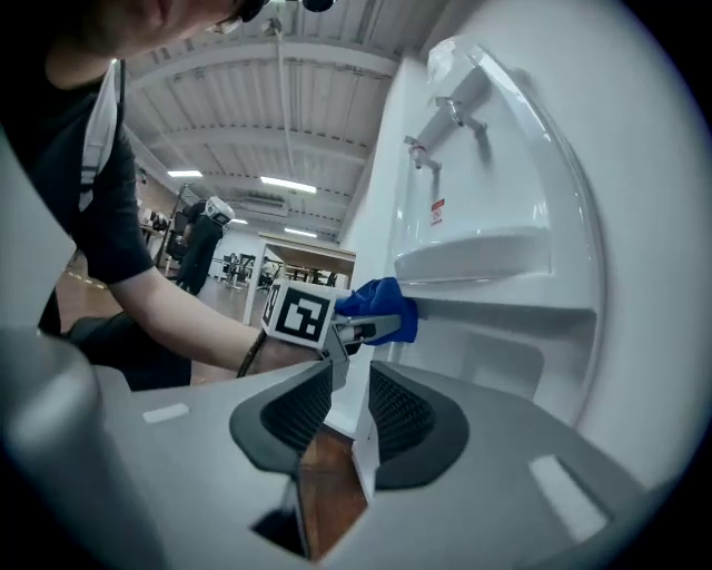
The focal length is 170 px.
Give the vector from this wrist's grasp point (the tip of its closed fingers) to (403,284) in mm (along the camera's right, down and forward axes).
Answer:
(86, -45, 153)

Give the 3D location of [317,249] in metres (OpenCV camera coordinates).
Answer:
(-0.288, -0.239, 1.346)

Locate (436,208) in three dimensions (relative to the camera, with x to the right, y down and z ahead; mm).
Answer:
(146, -123, 265)

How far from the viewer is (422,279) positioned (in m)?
0.211

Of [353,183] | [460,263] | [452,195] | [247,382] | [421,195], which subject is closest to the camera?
[247,382]

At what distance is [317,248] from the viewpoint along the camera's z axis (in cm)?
134.7

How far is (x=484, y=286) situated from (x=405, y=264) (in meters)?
0.115

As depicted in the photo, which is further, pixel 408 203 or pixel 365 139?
pixel 365 139

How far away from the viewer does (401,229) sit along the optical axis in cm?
32.8

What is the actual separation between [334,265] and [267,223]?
14.319 ft

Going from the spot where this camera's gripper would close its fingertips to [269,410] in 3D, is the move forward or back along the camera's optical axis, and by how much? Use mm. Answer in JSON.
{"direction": "back", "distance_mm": 60}

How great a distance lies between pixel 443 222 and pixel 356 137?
3.093m

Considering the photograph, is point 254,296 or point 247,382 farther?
point 254,296

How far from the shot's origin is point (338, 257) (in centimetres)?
138.0

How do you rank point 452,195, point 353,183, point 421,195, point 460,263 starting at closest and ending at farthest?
point 460,263
point 452,195
point 421,195
point 353,183

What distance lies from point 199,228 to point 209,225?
0.429 ft

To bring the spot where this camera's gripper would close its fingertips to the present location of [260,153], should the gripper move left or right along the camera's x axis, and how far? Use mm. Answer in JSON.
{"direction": "left", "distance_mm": 1875}

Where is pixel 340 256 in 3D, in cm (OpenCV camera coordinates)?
(-9.9, -18.7, 138.3)

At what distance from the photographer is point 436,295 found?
18.4cm

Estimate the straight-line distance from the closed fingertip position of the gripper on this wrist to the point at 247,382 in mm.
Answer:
63

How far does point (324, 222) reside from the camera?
5025 millimetres

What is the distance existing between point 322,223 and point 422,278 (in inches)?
205.53

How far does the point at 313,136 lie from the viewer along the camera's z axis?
2.352 metres

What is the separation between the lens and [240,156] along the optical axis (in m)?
2.760

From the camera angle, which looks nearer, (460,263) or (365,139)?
(460,263)

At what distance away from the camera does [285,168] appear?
3211 mm

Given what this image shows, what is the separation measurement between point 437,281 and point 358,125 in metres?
3.061
